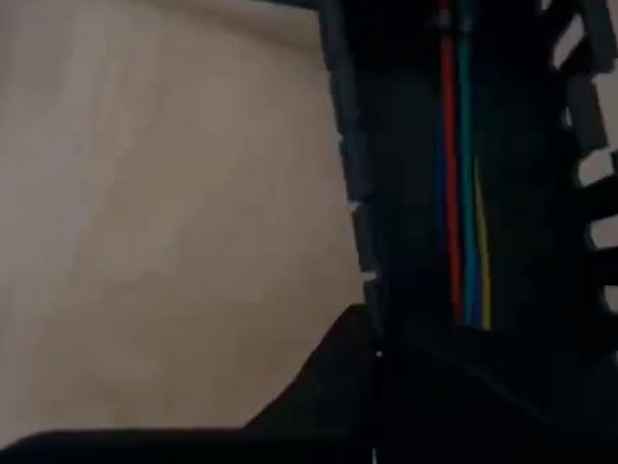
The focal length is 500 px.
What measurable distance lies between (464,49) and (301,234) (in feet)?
0.215

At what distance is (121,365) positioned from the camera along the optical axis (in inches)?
5.58

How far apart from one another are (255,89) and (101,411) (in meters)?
0.102

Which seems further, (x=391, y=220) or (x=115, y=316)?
(x=115, y=316)

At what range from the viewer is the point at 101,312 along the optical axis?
144 millimetres

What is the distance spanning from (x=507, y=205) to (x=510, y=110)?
2.4cm

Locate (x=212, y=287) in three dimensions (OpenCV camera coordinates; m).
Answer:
(-0.027, 0.016, 0.141)

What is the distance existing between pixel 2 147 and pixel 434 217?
5.05 inches

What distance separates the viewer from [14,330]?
0.479 feet

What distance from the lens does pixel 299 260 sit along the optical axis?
14.0 centimetres

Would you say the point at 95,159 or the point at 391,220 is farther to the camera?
the point at 95,159

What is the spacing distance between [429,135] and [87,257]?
0.102 meters

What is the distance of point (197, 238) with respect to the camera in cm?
14.3

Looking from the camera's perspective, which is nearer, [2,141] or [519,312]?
[519,312]

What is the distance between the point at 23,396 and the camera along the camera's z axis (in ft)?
0.471

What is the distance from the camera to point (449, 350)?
7.0cm

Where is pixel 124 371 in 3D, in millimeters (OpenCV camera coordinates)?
(-52, 39, 142)

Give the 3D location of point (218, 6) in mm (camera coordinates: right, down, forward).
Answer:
(-27, -67, 150)

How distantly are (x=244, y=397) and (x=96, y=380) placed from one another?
0.043 metres

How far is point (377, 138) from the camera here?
0.415ft

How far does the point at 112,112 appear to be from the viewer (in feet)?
0.492
